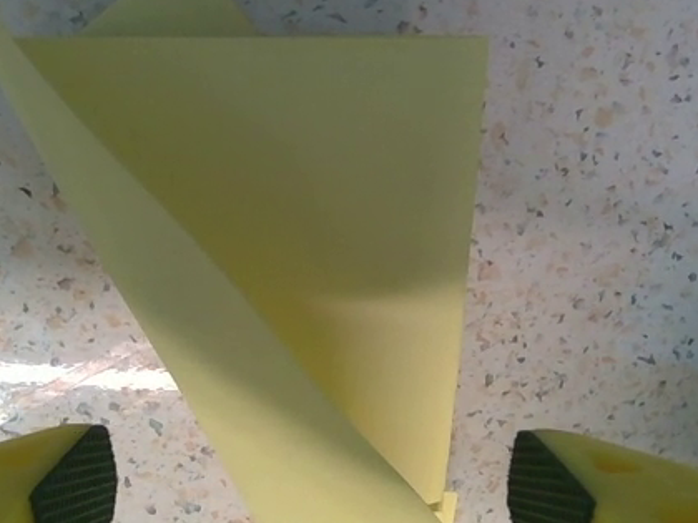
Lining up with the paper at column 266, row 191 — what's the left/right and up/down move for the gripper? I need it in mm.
8 mm left; 26 mm up.
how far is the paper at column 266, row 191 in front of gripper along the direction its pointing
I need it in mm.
34 mm.
